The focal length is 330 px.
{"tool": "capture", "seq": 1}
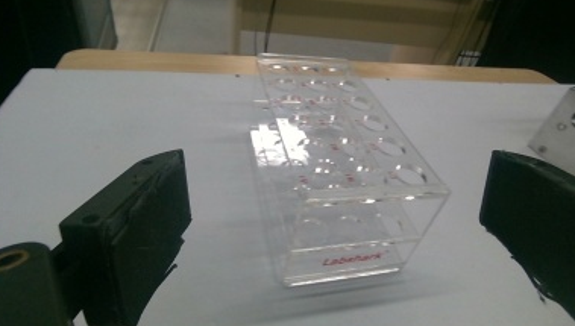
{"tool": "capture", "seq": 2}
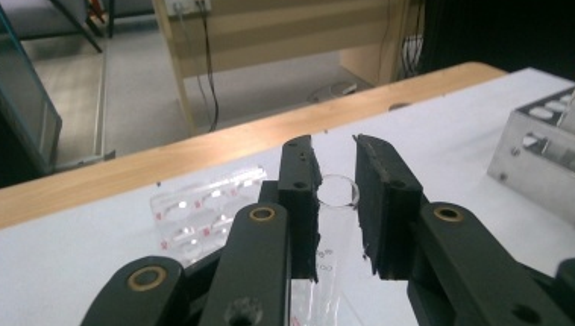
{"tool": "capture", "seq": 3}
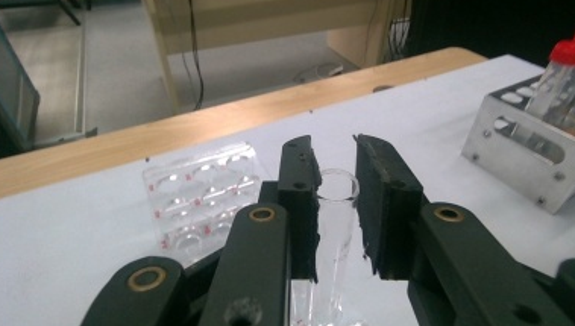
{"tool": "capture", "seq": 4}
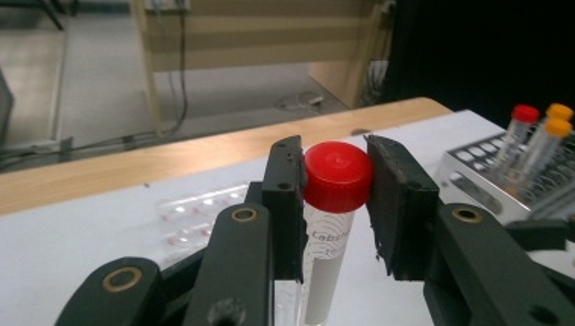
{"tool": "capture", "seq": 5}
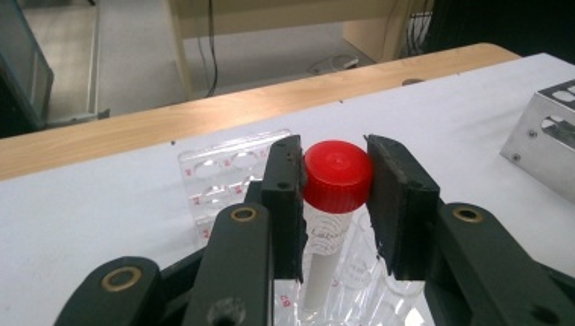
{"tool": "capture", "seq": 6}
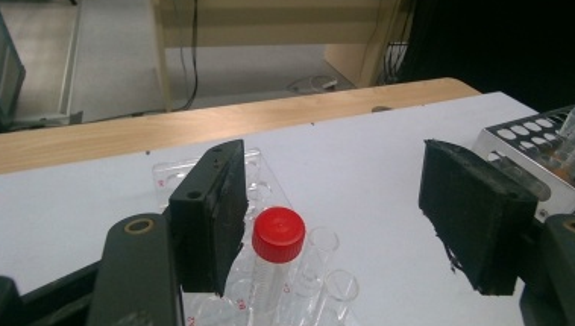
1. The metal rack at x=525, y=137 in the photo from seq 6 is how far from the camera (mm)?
318 mm
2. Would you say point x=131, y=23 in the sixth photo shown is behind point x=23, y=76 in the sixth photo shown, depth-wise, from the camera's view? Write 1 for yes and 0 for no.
1
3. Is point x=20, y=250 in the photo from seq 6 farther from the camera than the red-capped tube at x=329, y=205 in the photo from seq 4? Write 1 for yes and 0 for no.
1
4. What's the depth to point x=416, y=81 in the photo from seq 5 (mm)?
486 mm
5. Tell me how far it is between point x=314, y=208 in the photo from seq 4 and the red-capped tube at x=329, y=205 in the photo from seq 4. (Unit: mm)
6 mm
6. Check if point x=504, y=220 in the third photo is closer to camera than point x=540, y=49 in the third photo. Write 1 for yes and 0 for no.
1
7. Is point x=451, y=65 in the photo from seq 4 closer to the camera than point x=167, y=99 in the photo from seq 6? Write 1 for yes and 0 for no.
1
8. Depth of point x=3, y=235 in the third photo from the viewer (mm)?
279 mm
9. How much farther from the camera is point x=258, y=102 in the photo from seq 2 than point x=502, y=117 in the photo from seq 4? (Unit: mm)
847 mm
